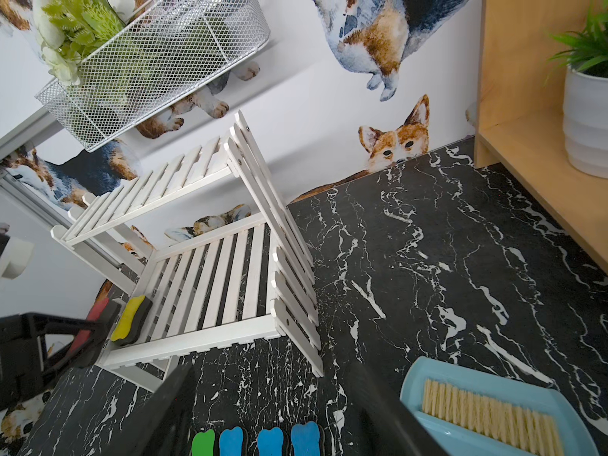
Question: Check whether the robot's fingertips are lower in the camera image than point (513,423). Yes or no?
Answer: no

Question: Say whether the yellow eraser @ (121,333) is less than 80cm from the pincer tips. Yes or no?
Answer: yes

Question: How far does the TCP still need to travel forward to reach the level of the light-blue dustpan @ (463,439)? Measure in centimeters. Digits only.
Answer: 7.9

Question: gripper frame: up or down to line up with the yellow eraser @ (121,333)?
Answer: down

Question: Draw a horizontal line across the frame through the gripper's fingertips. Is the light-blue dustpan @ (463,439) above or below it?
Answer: below

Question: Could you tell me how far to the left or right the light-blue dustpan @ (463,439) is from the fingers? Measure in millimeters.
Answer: 187 to the right

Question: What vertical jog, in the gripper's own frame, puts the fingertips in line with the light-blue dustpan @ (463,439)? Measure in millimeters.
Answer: 197 down

